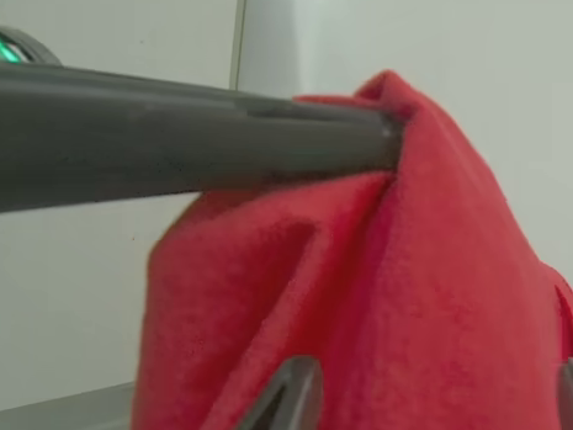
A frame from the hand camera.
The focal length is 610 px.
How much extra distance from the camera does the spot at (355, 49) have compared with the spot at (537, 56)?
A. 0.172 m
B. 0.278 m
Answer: B. 0.278 m
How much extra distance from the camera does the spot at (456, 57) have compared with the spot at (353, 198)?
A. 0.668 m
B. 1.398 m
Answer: A. 0.668 m
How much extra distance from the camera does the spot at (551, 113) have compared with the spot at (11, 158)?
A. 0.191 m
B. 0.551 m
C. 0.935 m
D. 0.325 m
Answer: B. 0.551 m
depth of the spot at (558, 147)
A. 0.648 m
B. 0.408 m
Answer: A. 0.648 m
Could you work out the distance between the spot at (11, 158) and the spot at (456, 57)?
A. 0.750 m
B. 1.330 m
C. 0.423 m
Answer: A. 0.750 m
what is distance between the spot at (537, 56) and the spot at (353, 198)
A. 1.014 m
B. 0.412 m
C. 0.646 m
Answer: C. 0.646 m
